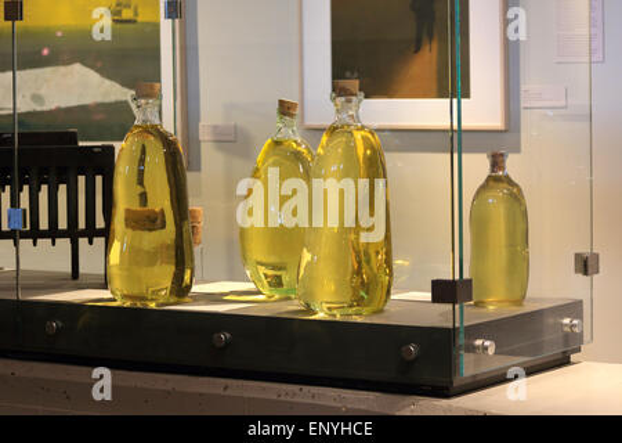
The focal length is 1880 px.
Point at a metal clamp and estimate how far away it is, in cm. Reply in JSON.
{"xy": [452, 291], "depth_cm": 250.6}
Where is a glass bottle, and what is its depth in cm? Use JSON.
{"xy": [360, 216], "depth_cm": 259.5}
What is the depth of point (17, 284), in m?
2.898
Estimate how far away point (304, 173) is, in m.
2.681
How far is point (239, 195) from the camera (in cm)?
277.1
